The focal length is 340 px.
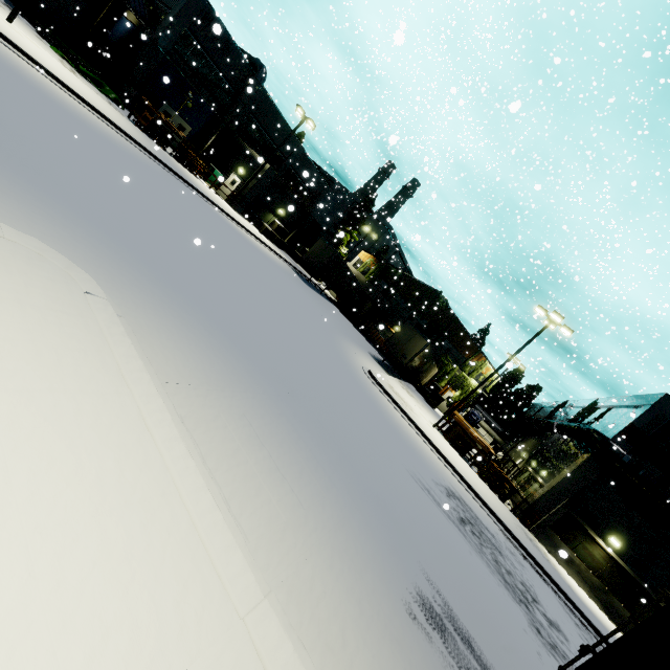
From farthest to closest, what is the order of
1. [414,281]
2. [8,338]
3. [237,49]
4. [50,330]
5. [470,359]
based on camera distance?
[414,281], [470,359], [237,49], [50,330], [8,338]

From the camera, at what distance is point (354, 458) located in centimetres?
820

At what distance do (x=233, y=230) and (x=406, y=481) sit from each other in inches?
735

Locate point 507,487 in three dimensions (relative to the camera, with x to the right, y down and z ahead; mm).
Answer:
(10619, 9392, 20656)

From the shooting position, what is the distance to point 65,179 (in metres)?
7.63

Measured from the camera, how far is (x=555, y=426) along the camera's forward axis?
84.6 ft

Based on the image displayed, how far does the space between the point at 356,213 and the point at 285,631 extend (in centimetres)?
4833

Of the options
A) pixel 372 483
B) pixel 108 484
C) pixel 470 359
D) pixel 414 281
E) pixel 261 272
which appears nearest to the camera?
pixel 108 484

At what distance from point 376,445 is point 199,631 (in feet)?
27.2

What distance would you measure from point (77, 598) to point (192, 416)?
106 inches

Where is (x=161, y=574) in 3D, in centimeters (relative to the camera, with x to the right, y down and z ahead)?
(-135, 186, 261)

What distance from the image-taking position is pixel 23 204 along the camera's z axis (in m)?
5.57

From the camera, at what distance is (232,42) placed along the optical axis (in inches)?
1104

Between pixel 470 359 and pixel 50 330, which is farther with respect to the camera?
pixel 470 359

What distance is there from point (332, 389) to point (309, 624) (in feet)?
25.5

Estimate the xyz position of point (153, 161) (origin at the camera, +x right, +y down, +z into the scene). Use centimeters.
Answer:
(-1001, -955, 1847)

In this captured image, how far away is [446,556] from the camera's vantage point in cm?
796

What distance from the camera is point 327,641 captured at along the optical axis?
3.65m

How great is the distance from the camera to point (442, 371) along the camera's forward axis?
4003cm

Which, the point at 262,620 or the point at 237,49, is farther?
the point at 237,49

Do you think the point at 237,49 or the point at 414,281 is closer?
the point at 237,49

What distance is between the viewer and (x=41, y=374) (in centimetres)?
312

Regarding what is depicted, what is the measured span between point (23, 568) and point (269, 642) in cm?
194
